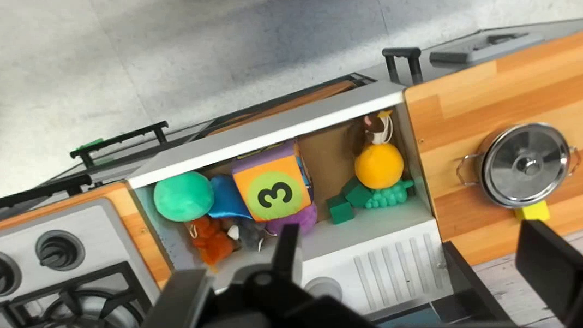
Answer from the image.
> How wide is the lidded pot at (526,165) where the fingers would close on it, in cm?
9.7cm
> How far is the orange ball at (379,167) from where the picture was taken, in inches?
19.2in
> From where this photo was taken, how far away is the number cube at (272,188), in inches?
18.2in
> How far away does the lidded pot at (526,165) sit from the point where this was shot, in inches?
16.9in
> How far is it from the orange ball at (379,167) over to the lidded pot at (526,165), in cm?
16.4cm
